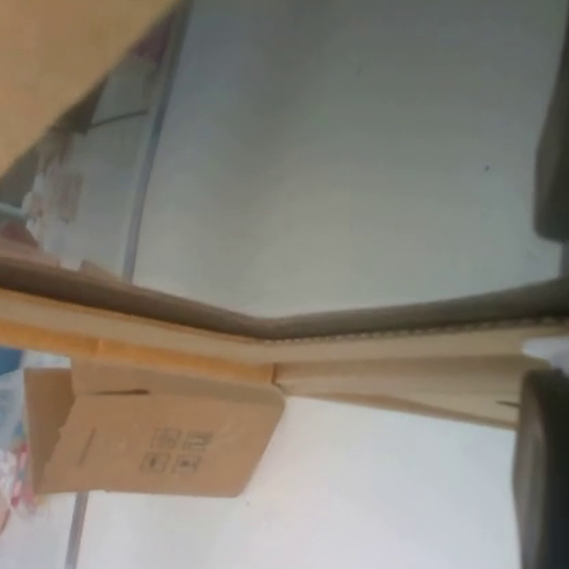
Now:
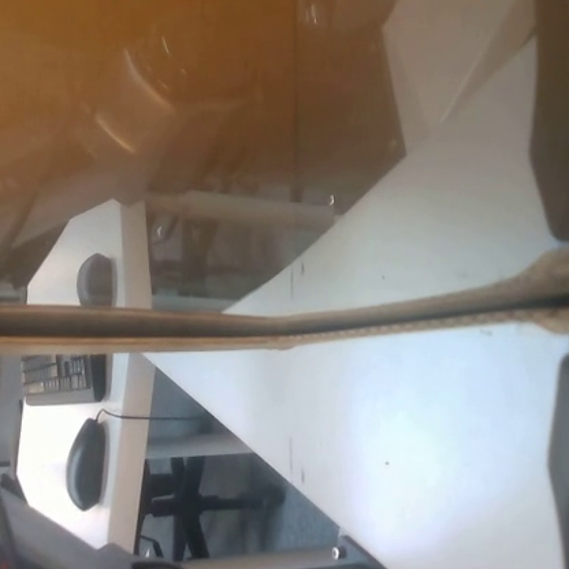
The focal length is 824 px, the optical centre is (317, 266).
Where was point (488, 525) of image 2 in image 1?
out of view
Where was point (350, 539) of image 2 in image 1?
out of view
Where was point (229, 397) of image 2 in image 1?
out of view
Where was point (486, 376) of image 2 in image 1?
out of view
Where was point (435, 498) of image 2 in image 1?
out of view
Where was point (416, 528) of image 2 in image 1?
out of view
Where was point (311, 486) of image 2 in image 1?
out of view
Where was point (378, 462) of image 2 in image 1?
out of view
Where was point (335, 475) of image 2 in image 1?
out of view
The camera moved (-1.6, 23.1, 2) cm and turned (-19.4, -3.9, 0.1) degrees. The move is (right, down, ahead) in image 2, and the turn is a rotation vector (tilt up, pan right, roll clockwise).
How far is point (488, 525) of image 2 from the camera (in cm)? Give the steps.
Match in image 1: out of view, so can't triangulate
Depth by eye: about 37.5 cm
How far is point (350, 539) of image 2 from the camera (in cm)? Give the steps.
Match in image 1: out of view, so can't triangulate
Depth by eye: about 47.9 cm
